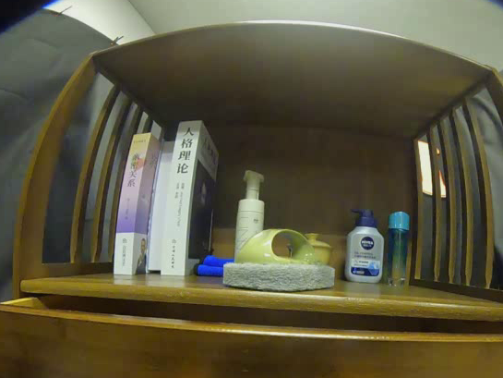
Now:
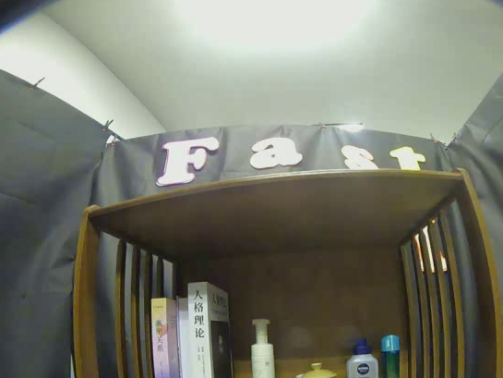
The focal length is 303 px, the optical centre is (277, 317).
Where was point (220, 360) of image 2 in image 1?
[199, 212]
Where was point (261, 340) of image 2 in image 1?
[252, 196]
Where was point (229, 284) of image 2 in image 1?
[222, 148]
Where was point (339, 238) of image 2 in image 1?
[352, 115]
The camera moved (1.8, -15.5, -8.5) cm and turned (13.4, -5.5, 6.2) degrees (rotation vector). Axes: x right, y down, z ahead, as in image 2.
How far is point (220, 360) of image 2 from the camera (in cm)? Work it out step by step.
In image 1: (199, 212)
Lens distortion: too large to triangulate
Depth ≈ 54.8 cm
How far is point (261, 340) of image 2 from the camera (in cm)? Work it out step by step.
In image 1: (252, 196)
Lens distortion: too large to triangulate
Depth ≈ 57.9 cm
